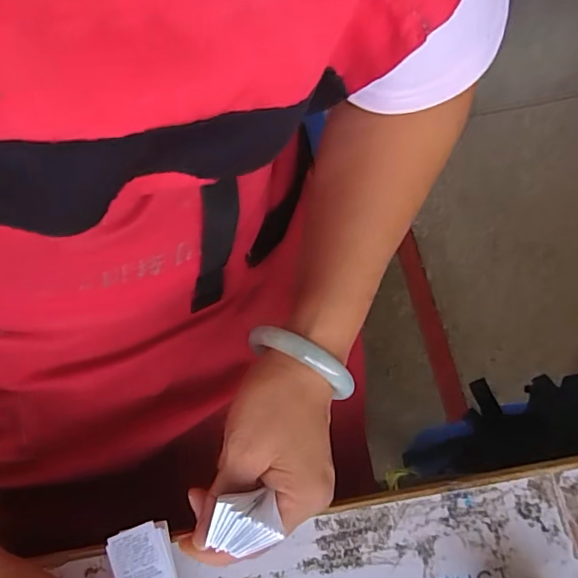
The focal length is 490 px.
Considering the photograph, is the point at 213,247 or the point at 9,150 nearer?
the point at 9,150

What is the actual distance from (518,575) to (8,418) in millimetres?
371

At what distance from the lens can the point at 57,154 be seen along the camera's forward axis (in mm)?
197

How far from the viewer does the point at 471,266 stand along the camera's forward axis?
1319 millimetres

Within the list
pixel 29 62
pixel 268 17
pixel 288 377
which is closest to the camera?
pixel 29 62

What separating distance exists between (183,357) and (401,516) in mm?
187

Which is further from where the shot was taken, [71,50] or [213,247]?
[213,247]

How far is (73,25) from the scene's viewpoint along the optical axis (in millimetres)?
172

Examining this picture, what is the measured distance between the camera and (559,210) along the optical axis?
1.410 m

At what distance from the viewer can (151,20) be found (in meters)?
0.185

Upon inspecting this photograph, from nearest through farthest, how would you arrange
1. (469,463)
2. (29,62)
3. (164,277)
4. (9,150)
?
1. (29,62)
2. (9,150)
3. (164,277)
4. (469,463)

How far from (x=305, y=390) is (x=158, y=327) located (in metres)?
0.126

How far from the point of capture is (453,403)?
44.99 inches

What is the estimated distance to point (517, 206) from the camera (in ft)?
4.642

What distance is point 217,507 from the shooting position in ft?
0.775

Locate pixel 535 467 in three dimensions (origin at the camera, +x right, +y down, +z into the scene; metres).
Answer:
(0.164, 0.126, 0.355)

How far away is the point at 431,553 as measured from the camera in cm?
32.1

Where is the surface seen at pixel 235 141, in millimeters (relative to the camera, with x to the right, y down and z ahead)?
(-30, -72, 264)

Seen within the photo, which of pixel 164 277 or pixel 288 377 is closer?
pixel 288 377

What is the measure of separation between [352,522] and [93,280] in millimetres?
229

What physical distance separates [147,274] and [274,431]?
12.3 centimetres

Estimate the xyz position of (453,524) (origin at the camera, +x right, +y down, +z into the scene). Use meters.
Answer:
(0.107, 0.159, 0.331)

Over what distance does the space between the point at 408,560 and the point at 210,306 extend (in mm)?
219
